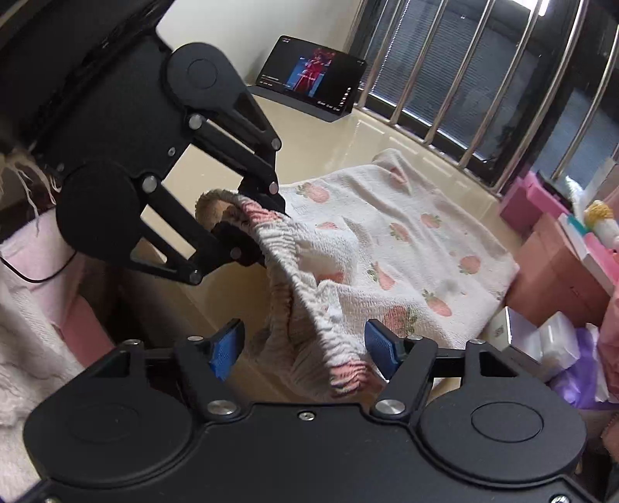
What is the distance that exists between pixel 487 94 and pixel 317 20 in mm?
609

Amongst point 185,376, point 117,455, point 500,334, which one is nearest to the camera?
point 117,455

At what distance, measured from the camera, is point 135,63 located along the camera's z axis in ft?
0.291

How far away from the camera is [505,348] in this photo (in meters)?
0.216

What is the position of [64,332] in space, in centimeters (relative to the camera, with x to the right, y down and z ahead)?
(-30.4, 10.1, 25.9)

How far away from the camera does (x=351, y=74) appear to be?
0.668m

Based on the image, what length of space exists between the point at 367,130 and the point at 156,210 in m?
0.691

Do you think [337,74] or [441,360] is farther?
[337,74]

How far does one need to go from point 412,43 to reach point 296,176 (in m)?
0.717

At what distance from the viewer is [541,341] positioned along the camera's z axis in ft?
0.727

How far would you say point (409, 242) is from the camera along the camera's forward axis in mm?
347

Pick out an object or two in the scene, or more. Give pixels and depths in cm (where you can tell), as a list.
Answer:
- beige sill [341,147]: 53.7 cm
- window bars [504,88]
- strawberry-print garment [391,248]: 32.7 cm

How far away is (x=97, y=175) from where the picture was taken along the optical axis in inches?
3.68

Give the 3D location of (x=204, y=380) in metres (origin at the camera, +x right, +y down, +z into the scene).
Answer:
(-0.026, 0.032, 0.065)

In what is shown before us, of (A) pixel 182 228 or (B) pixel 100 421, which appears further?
(A) pixel 182 228

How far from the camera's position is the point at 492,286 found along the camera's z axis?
1.004 ft

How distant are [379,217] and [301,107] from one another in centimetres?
47.2

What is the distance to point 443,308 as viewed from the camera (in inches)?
10.61
